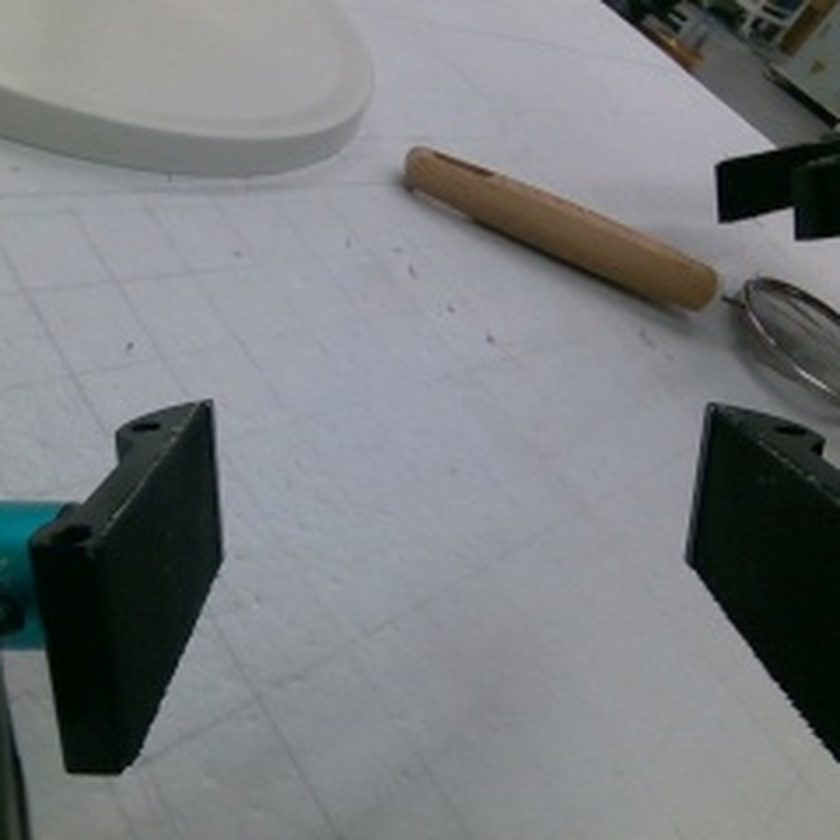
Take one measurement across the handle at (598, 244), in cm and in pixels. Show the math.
Actual size ≈ 12.0 cm
Opposite edges: (408, 162), (713, 295)
Size in pixels = √((713 - 408)² + (295 - 162)²) = 333 px
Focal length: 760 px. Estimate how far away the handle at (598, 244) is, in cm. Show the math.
Depth = focal length · actual size / size in pixels = 760 · 12.0 / 333 = 27.4 cm
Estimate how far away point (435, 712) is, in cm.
13.7
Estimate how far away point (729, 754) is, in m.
0.160
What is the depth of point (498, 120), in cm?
33.8
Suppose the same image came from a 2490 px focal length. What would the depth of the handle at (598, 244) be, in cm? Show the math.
Depth = focal length · actual size / size in pixels = 2490 · 12.0 / 333 = 89.7 cm
